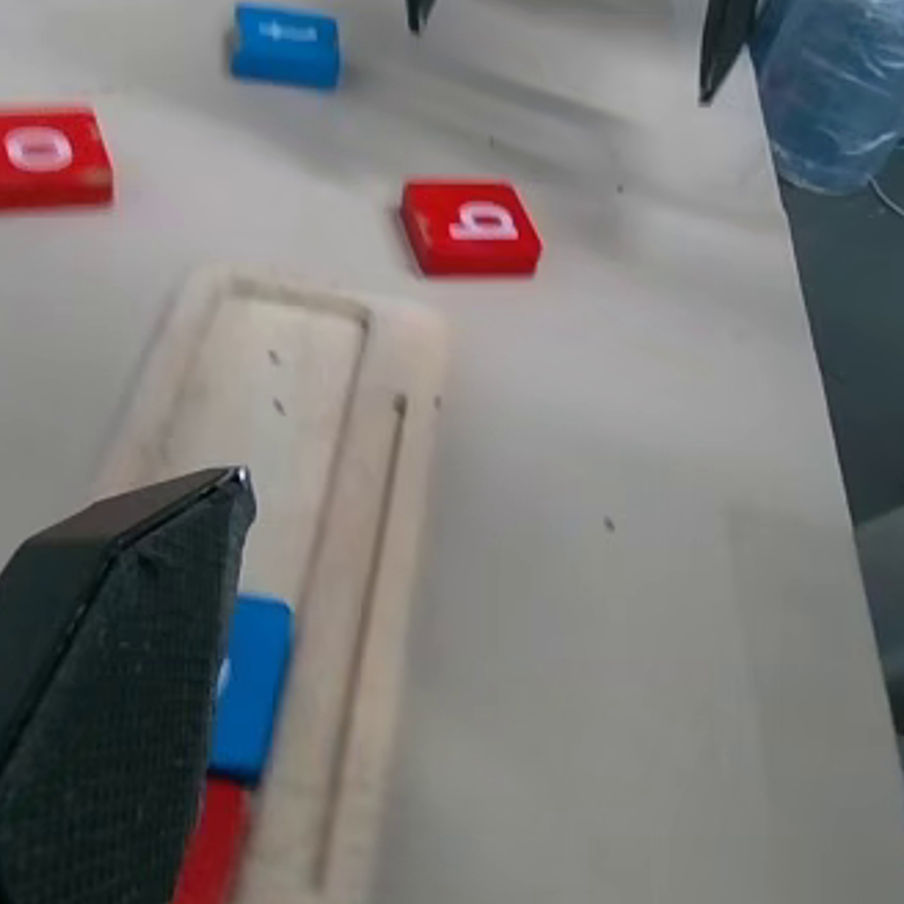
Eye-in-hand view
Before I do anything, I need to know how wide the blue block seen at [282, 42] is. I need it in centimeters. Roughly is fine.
~3 cm
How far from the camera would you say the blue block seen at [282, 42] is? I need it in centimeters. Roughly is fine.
~32 cm
